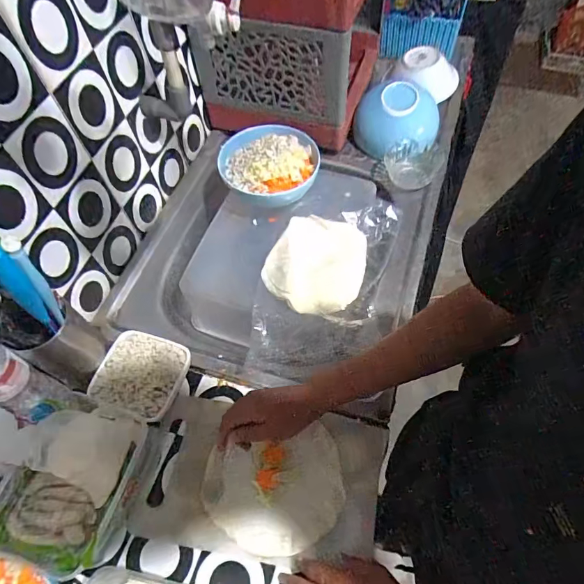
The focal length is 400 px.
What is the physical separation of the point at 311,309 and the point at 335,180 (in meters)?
0.294

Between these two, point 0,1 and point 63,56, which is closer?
point 0,1

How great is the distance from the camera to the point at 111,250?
715 millimetres

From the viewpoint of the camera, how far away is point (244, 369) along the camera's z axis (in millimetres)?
616

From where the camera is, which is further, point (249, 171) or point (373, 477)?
point (249, 171)

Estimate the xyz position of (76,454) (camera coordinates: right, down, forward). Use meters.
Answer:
(-0.246, 0.189, 0.452)

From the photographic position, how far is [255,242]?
0.758 m

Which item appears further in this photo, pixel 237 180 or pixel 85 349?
pixel 237 180

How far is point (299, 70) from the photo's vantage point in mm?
784

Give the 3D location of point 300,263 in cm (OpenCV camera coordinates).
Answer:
(1.6, -4.2, 68.5)

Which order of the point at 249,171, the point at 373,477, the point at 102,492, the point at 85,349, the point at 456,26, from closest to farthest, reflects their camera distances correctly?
the point at 102,492, the point at 373,477, the point at 85,349, the point at 249,171, the point at 456,26

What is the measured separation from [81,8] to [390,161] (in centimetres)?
56.2

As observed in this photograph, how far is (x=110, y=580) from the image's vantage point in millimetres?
478

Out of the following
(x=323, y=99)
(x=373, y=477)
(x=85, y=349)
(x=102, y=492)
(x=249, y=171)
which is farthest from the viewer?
(x=323, y=99)

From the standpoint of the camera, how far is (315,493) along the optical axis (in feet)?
1.709

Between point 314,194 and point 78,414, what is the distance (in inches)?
21.22

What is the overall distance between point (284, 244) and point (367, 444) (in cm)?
36.1

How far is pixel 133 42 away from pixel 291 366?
540mm

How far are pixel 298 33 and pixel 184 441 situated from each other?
69.1 cm

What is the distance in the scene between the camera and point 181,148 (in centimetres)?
85.2

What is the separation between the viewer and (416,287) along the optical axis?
0.682m

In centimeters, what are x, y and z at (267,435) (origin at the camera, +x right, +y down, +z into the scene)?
(-3.0, 18.3, 49.2)

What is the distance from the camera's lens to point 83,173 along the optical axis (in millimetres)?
626
